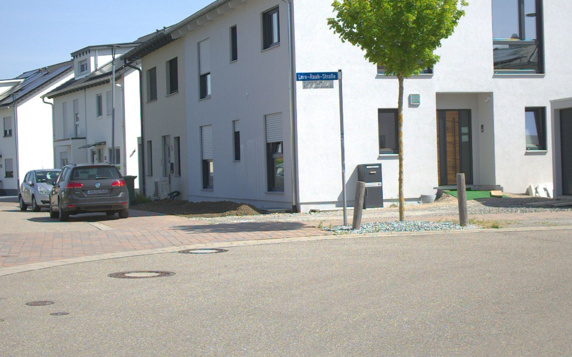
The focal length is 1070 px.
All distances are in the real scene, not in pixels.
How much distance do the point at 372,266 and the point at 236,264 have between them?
1869 millimetres

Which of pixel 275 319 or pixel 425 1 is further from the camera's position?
pixel 425 1

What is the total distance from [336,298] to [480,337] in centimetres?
255

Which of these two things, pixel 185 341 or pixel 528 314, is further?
pixel 528 314

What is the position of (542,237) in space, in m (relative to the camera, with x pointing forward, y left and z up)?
(17.96, -4.29, -0.98)

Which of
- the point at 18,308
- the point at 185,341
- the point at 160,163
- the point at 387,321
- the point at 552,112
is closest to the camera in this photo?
the point at 185,341

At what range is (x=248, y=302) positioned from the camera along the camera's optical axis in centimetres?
1101

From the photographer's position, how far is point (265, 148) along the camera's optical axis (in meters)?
30.3

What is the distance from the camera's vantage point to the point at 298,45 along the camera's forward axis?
89.1 feet

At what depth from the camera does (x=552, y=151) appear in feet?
95.4

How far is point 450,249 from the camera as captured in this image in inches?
640

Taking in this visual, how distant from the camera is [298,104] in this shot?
90.0ft

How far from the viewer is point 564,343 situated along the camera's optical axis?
8589mm

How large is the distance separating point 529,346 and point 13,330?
4.39 metres

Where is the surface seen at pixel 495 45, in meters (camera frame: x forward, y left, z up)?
(28.51, -5.57, 3.51)

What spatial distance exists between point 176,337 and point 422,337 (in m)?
2.04

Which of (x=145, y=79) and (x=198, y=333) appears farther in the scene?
(x=145, y=79)

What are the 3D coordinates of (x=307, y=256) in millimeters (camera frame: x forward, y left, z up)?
(15679, -316, -1131)

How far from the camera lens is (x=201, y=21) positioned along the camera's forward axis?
114 ft

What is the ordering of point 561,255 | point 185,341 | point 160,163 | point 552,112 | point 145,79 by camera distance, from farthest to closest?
point 145,79
point 160,163
point 552,112
point 561,255
point 185,341

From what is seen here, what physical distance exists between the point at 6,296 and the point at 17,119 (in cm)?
6251

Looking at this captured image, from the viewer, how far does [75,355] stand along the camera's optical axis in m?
8.17

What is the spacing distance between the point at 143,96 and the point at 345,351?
145 ft
